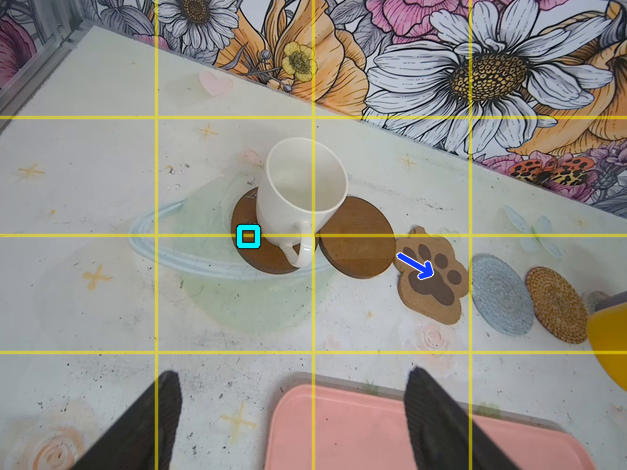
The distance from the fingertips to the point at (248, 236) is 26.5 centimetres.
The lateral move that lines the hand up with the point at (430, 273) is 18.7 centimetres right.
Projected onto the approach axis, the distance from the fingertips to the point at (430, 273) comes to 27.1 centimetres.
